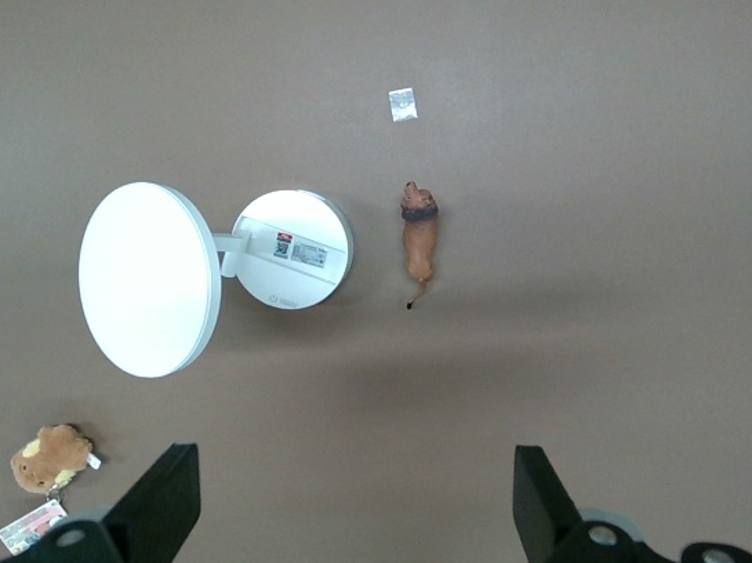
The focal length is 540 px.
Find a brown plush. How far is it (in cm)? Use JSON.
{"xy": [48, 462], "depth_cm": 57.0}
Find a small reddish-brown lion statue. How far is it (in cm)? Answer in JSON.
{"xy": [420, 211], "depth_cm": 47.3}
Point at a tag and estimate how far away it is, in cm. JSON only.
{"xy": [21, 533], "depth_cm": 61.9}
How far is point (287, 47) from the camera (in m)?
0.53
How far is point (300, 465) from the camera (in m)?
0.58
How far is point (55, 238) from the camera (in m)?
0.57
